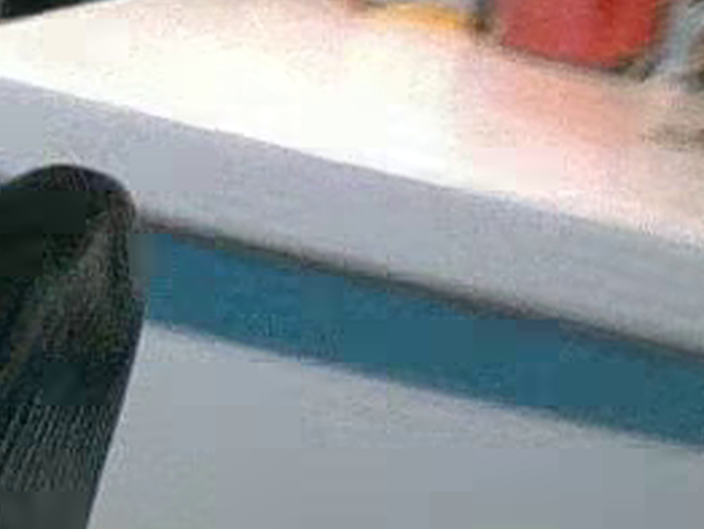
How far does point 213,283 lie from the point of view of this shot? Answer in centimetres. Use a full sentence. From the viewpoint of this photo, point 213,283 is 37.3 centimetres away.
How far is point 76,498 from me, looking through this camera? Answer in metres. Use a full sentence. The range from the camera to point 76,498 is 0.085 metres.
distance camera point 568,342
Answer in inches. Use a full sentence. The distance between the lens and point 568,342 is 14.4 inches.
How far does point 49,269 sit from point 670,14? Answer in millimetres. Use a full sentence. distance from point 670,14 to point 49,269 is roughly 719 millimetres
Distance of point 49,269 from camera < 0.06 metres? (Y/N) N
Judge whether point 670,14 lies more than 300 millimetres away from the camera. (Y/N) Y
